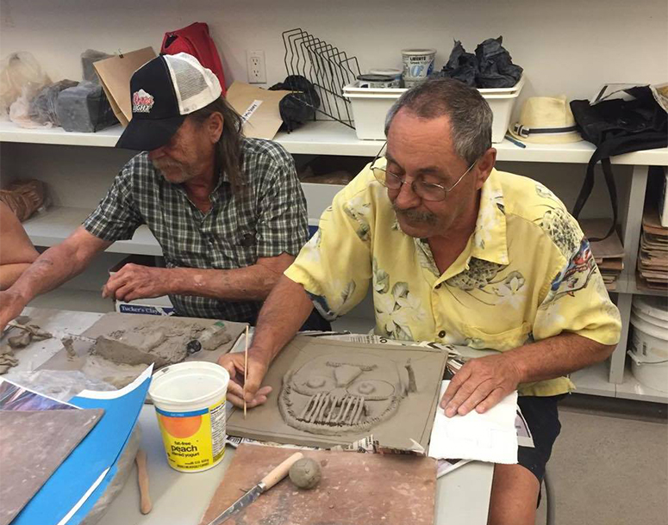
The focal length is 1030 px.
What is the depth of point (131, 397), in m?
1.644
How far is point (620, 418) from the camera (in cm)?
288.6
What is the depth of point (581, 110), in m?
2.708
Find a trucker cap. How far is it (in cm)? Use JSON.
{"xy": [166, 99], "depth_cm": 215.4}
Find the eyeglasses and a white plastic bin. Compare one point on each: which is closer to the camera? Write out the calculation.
Eyeglasses: pixel (415, 185), depth ≈ 182.1 cm
White plastic bin: pixel (386, 97), depth ≈ 267.9 cm
Comparison: 182.1 < 267.9
Closer to the camera: eyeglasses
